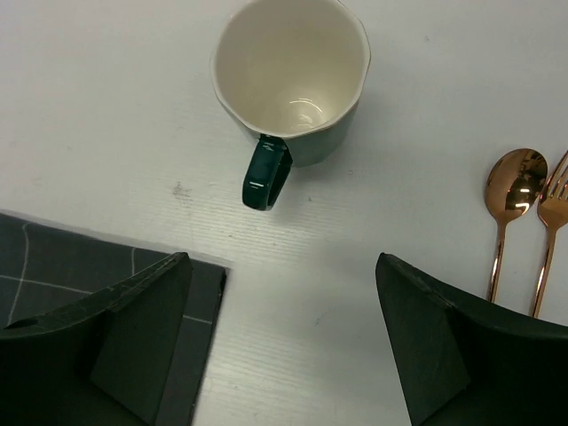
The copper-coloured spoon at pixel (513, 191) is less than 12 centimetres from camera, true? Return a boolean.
False

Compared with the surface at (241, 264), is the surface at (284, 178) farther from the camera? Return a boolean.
False

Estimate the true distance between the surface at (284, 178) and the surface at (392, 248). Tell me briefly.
Around 11.2 centimetres, point to point.

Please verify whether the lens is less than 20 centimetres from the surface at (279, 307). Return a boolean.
False

